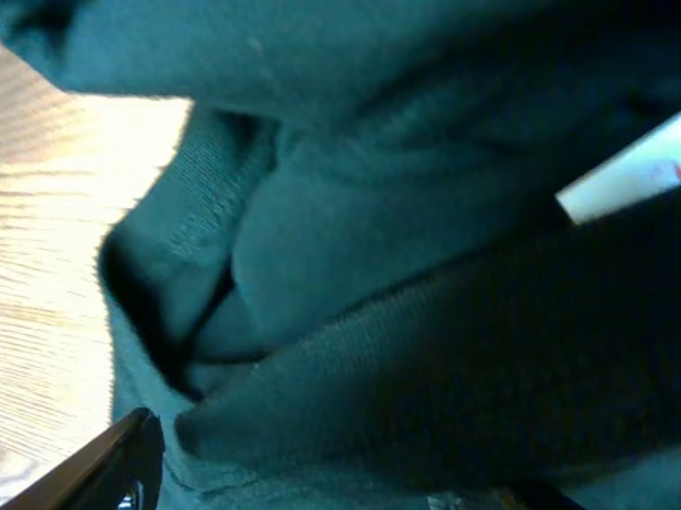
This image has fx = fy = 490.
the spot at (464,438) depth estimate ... 3.1 inches.
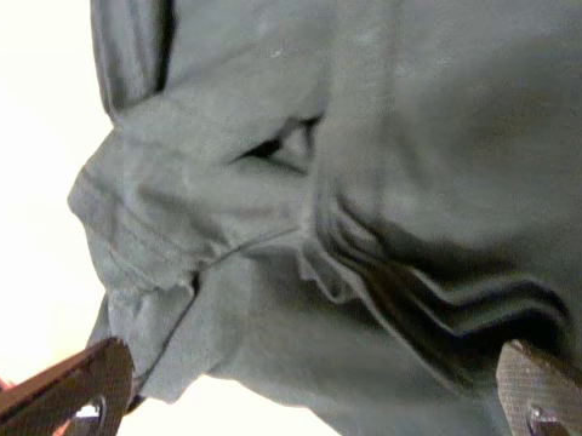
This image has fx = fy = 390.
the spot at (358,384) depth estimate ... 6.6 inches.
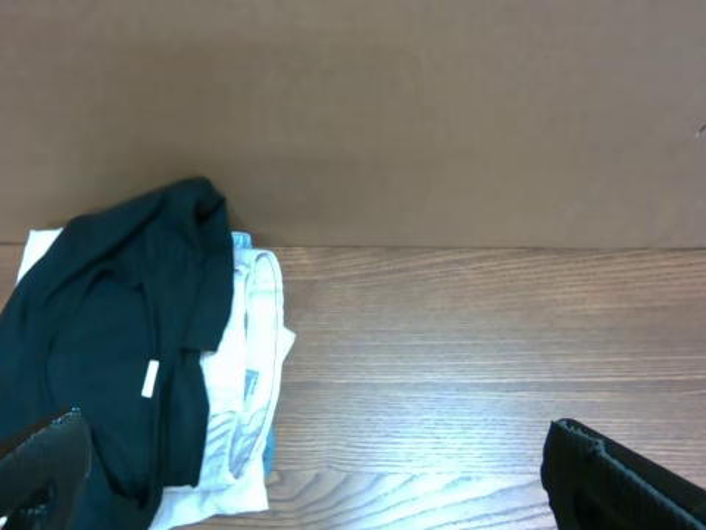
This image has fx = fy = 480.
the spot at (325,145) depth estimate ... 15.6 inches.
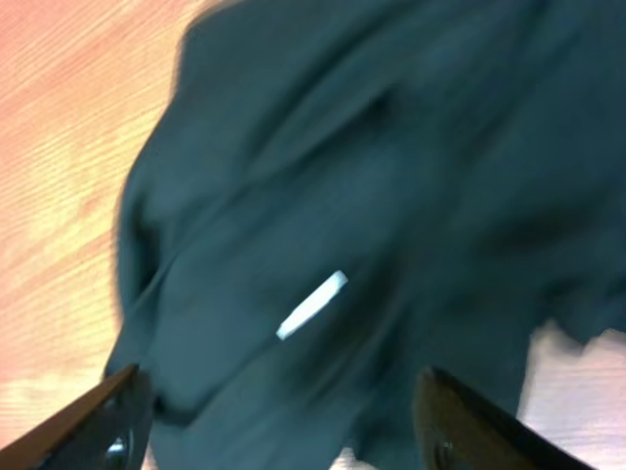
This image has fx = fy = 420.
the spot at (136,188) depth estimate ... 9.8 inches.
